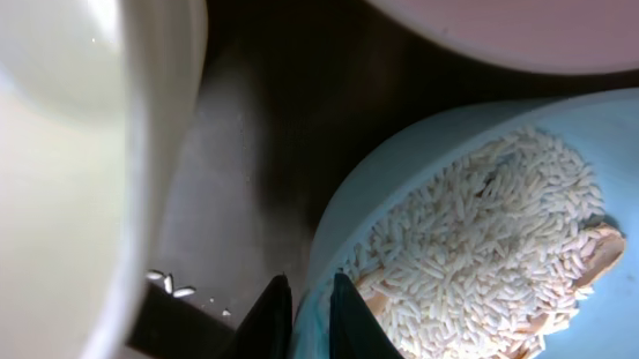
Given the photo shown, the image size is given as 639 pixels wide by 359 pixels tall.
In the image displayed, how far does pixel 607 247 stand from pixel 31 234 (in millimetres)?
183

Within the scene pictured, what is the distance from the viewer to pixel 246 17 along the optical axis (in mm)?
95

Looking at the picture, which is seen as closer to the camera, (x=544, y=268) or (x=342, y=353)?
(x=342, y=353)

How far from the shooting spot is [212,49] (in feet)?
0.316

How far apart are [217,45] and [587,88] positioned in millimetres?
111

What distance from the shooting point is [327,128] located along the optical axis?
10.9cm

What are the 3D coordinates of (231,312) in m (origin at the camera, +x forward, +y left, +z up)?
(0.126, 0.030, -0.045)

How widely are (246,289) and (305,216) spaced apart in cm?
3.2

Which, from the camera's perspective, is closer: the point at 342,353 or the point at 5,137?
the point at 342,353

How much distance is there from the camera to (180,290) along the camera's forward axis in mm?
120

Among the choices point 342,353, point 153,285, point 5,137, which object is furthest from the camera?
point 153,285

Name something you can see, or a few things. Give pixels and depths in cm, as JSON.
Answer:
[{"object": "light blue dish", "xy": [622, 309], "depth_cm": 13.2}]

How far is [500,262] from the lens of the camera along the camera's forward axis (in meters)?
0.130

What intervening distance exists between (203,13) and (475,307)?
12.6 cm

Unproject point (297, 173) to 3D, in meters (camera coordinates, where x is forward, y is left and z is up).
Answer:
(0.113, 0.007, 0.002)

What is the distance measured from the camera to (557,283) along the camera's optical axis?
0.133 m

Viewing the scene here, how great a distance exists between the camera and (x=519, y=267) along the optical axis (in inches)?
5.16

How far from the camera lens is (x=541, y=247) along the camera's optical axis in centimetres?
13.0
